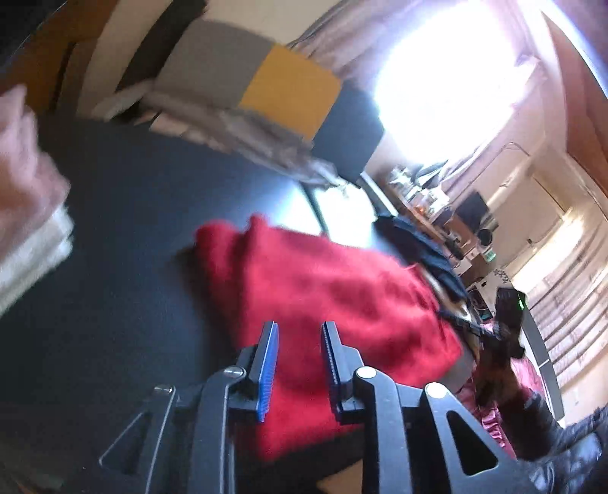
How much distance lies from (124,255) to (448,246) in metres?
2.158

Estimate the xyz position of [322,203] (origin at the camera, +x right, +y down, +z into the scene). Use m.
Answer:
(0.054, -0.138, 0.528)

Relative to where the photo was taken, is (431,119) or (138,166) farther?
(431,119)

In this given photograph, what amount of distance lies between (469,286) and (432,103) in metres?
2.378

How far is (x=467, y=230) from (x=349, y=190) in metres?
1.803

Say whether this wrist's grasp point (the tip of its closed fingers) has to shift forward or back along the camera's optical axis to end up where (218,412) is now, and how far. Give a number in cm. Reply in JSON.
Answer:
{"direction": "back", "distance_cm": 7.3}

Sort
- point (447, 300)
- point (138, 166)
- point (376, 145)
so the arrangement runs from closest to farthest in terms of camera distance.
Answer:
point (138, 166) → point (447, 300) → point (376, 145)

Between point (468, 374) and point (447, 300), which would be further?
point (447, 300)

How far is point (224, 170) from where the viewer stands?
38.0 centimetres

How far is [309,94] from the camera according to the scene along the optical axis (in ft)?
2.735

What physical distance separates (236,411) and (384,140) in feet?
5.416

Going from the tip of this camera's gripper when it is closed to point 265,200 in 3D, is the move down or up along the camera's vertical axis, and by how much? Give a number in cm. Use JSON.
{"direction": "up", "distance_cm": 14.3}

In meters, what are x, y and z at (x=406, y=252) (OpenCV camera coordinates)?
(0.331, -0.035, 0.664)

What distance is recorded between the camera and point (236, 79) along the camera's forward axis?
69.7cm

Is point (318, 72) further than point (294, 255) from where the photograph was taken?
Yes

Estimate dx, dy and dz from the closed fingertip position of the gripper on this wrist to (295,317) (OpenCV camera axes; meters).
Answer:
(-0.003, 0.012, 0.070)

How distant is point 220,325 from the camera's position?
195 millimetres

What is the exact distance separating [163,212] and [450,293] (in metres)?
0.710

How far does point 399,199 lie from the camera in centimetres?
143.5

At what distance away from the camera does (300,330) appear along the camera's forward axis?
0.645 feet

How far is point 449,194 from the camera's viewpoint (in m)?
1.666

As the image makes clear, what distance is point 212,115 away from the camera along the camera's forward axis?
25.40 inches

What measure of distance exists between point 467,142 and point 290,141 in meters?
1.570

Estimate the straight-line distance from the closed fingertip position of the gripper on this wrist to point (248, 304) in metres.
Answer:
0.068

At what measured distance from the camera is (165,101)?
561 millimetres

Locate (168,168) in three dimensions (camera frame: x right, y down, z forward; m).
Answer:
(-0.196, -0.142, 0.291)

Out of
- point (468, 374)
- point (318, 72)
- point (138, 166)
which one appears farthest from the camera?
point (318, 72)
